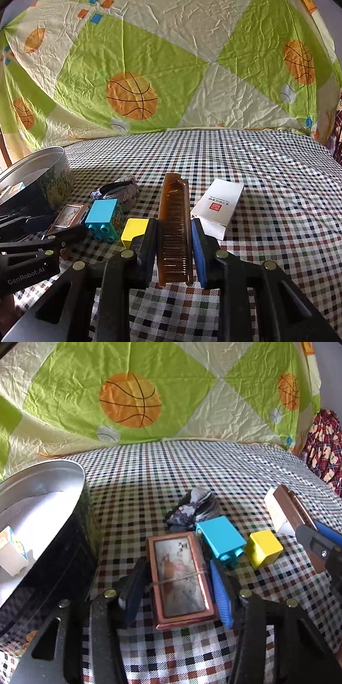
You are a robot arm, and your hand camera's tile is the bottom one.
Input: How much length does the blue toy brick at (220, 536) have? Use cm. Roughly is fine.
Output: 5
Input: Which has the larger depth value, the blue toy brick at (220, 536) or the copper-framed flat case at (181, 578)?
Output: blue toy brick
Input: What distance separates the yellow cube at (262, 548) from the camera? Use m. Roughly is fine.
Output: 0.13
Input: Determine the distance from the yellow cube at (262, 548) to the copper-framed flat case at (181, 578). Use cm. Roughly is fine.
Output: 8
